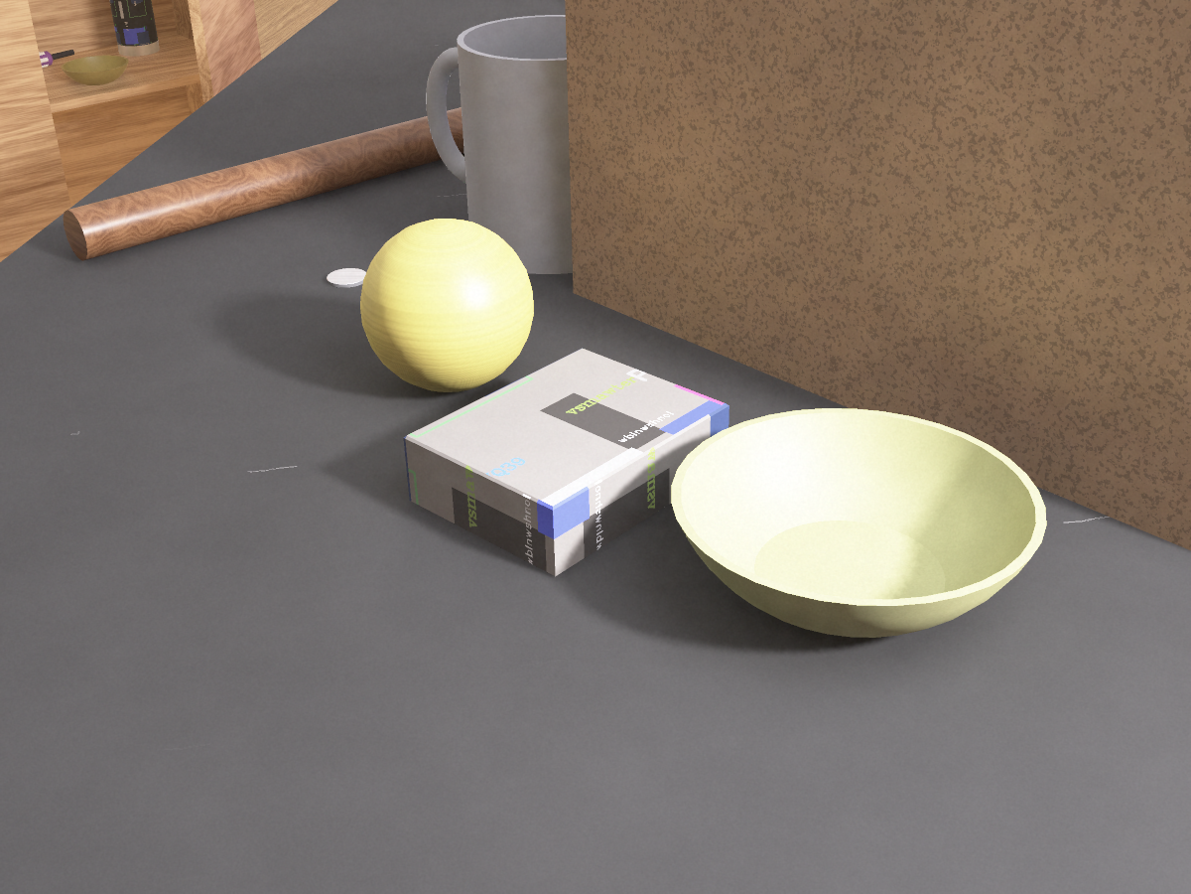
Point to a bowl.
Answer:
[858,519]

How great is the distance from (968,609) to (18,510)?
319mm

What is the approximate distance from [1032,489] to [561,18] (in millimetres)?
362

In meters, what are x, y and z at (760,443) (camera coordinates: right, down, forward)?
(0.055, -0.001, 0.476)

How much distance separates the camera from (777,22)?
19.98 inches

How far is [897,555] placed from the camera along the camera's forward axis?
17.94 inches

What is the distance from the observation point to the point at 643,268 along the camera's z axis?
60.6cm

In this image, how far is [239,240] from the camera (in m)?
0.71

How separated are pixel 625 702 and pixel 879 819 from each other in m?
0.08

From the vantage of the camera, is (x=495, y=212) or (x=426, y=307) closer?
(x=426, y=307)

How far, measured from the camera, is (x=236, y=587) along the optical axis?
45.4 cm

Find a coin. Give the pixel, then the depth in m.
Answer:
(346, 277), 0.662 m

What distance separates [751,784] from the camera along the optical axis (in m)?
0.37

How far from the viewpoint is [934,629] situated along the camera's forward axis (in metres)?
0.43

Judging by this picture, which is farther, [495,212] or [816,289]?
[495,212]

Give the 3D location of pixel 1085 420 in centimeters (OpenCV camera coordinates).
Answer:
(16.1, -0.9, 47.4)

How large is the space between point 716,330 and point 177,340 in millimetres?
229

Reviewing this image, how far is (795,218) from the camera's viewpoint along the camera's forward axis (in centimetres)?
53.4

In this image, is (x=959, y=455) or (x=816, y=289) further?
(x=816, y=289)
